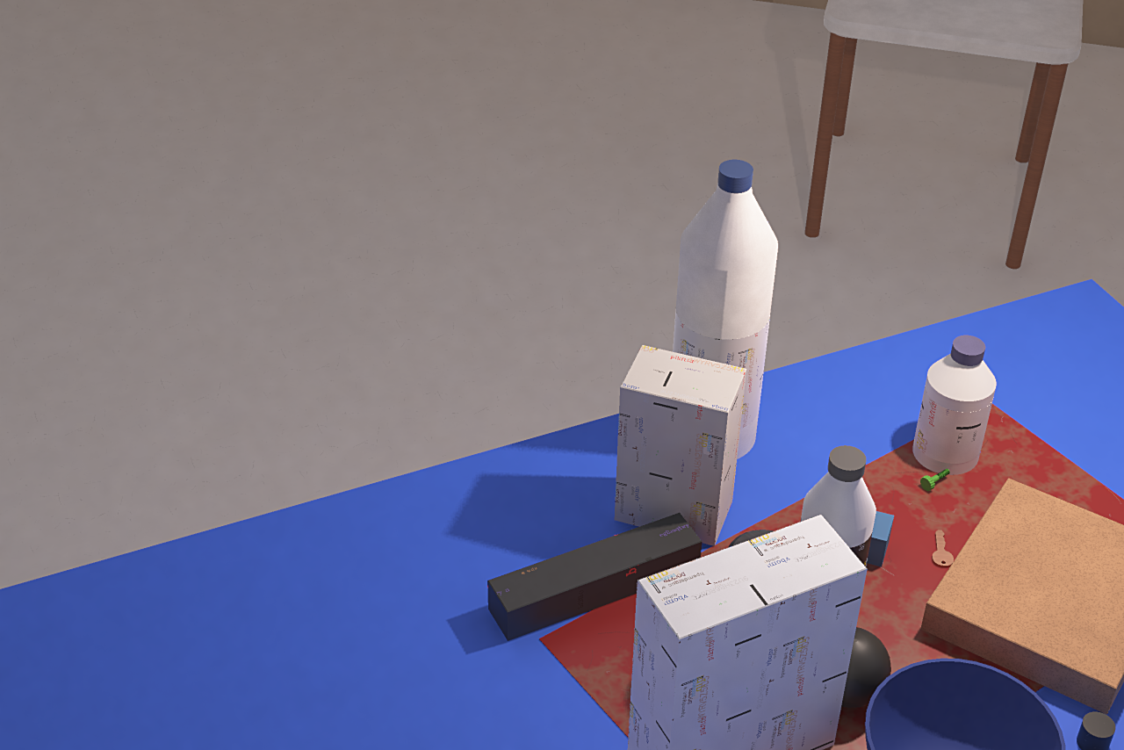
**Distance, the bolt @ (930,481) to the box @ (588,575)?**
36cm

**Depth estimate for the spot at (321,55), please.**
365cm

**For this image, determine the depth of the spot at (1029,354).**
173cm

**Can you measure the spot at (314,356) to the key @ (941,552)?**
157cm

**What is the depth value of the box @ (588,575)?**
142cm

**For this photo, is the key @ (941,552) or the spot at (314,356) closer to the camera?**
The key @ (941,552)

